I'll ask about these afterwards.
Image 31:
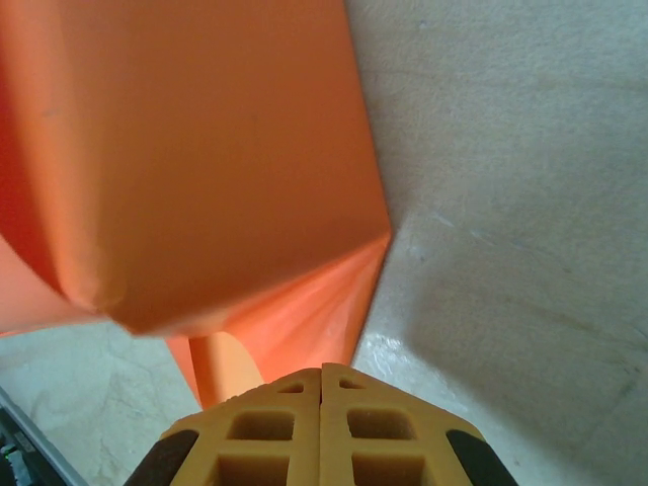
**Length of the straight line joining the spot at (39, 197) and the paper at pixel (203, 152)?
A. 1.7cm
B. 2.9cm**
B. 2.9cm

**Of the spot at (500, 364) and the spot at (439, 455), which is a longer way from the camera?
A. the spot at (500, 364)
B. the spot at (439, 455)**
A. the spot at (500, 364)

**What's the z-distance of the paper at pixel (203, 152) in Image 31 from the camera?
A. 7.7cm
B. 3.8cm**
A. 7.7cm

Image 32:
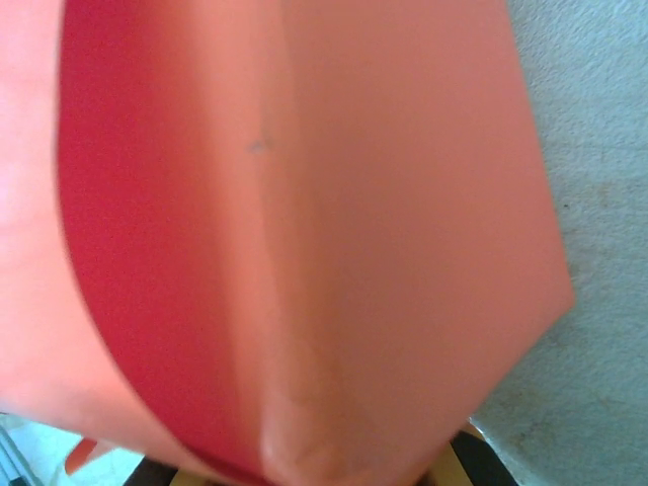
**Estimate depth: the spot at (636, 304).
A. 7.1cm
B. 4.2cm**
A. 7.1cm

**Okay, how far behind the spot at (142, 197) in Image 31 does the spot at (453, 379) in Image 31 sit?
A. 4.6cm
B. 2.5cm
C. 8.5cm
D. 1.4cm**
B. 2.5cm

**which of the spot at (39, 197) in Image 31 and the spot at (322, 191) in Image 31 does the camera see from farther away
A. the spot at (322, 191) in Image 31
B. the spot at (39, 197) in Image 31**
A. the spot at (322, 191) in Image 31

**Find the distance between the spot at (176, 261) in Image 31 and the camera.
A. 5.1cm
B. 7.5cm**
B. 7.5cm

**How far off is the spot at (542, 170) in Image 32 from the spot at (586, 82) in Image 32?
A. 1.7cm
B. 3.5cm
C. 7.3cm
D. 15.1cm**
A. 1.7cm

